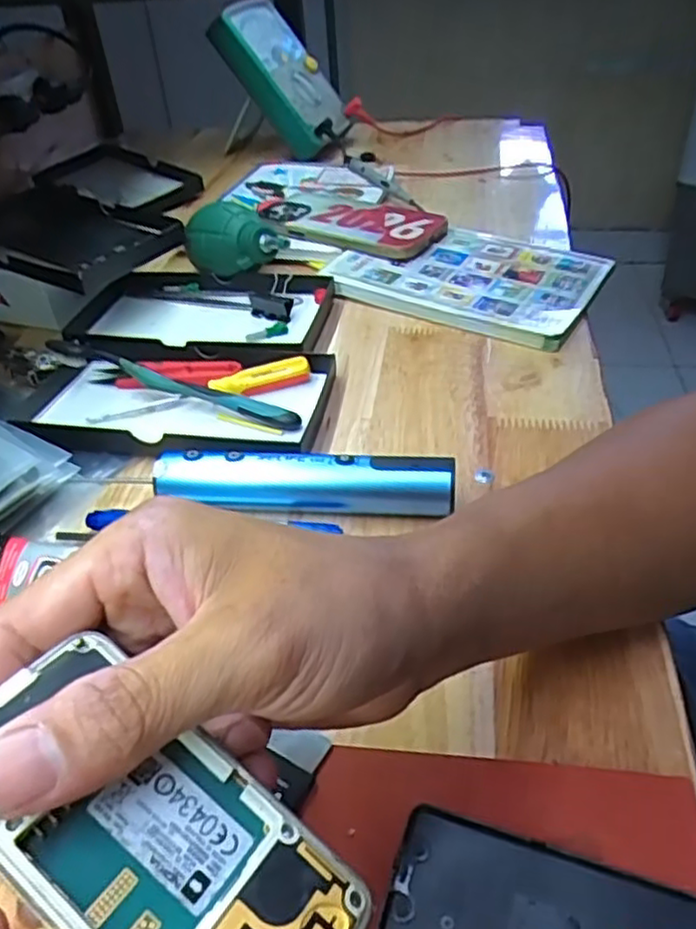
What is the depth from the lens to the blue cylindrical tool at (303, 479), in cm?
35.5
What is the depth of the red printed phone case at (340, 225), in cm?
62.1
